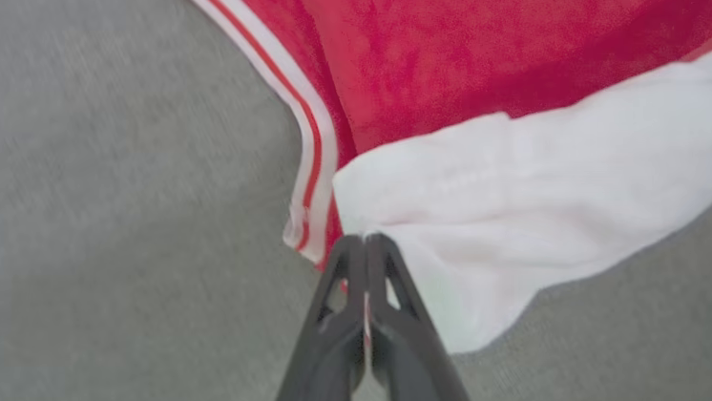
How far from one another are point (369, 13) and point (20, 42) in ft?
0.576

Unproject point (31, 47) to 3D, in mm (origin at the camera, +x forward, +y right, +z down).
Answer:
(227, -161, -76)

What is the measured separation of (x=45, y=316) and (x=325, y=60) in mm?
169

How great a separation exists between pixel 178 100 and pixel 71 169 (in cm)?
5.9

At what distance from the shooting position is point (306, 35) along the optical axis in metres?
0.208

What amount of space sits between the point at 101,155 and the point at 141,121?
2.4 centimetres

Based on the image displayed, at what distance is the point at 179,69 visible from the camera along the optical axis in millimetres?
218

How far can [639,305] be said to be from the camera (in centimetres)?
21.5

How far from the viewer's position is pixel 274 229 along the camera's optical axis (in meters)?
0.209

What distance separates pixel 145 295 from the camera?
20.8 cm

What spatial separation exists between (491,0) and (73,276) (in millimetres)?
226

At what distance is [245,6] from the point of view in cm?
21.1

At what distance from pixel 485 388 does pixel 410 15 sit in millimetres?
172

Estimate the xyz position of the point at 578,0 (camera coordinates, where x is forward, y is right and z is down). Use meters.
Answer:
(0.209, 0.103, -0.093)

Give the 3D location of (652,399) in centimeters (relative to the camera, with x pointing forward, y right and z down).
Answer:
(21.7, 13.8, 9.3)

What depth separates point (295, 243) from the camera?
208 mm

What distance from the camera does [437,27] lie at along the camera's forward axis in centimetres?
20.6

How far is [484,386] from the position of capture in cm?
21.4
